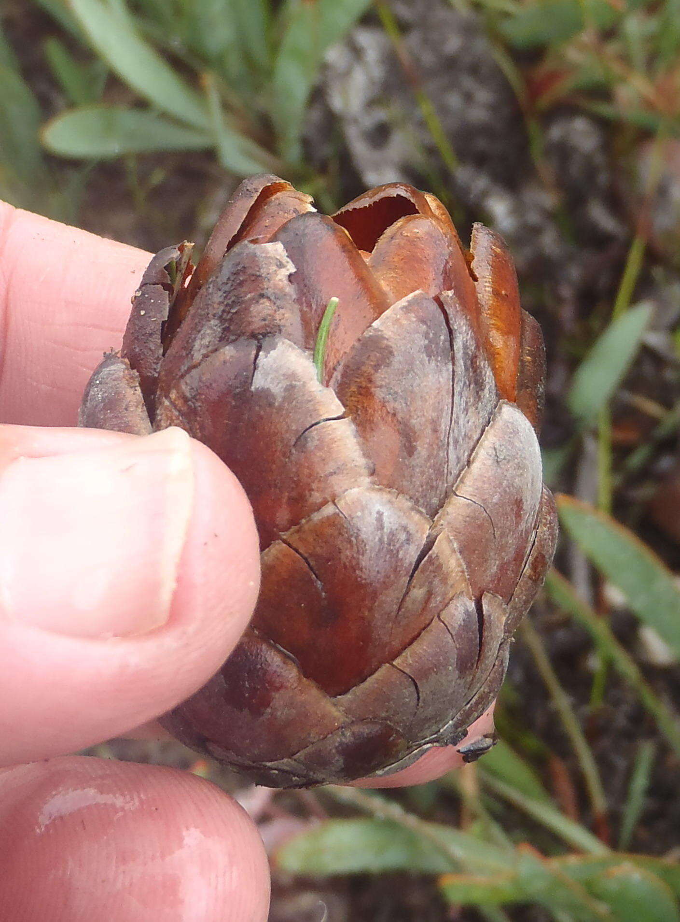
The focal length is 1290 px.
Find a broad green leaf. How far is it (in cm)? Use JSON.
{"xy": [387, 850], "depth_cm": 13.4}
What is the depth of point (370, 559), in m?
0.094
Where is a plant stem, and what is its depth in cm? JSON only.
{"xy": [569, 726], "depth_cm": 15.7}
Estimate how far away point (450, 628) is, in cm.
9.7
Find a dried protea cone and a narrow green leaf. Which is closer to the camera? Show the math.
Dried protea cone: at (353, 466), depth ≈ 9.4 cm
Narrow green leaf: at (118, 133), depth ≈ 16.5 cm
Comparison: 9.4 < 16.5
Closer to the camera: dried protea cone
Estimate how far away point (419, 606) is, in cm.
9.6
